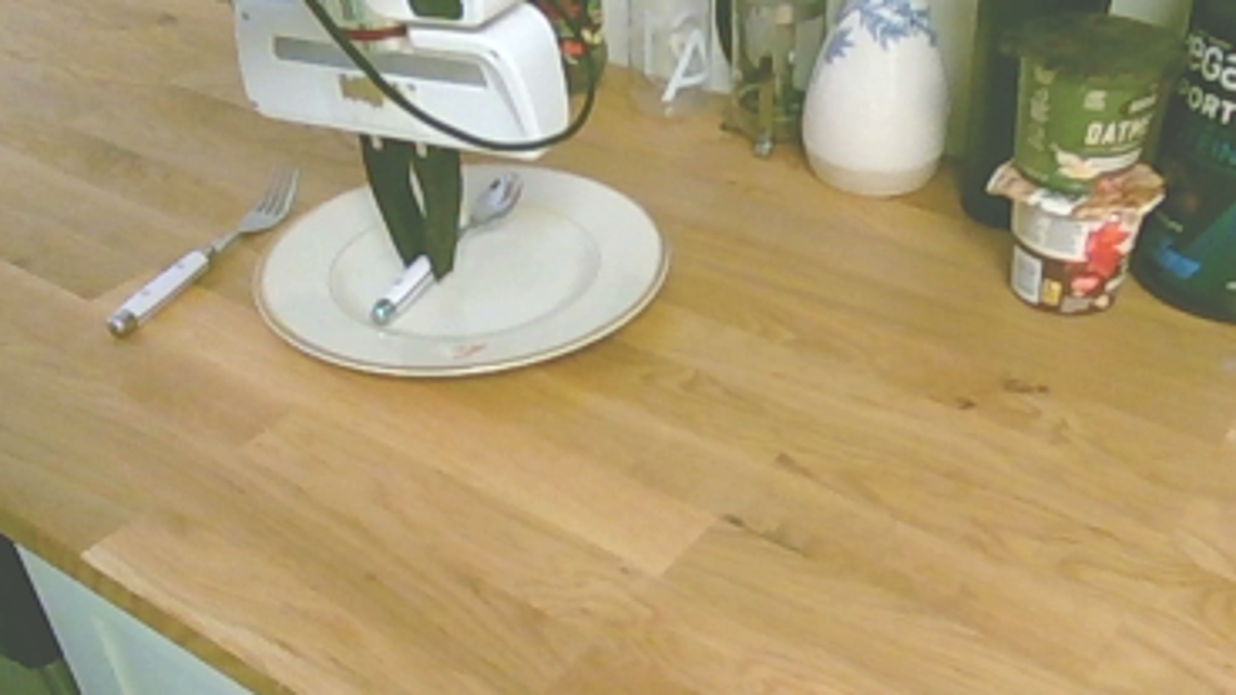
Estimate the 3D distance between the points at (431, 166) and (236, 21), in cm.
13.3
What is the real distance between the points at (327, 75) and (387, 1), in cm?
8.9
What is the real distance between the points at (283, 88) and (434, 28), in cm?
13.1
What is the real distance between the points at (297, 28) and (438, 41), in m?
0.100
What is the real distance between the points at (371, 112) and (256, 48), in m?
0.076
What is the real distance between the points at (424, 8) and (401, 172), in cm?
13.1
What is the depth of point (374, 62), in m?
0.727
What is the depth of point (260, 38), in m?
0.747
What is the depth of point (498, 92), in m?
0.702
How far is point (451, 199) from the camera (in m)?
0.793
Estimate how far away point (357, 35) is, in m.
0.701
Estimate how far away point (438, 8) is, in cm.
66.7
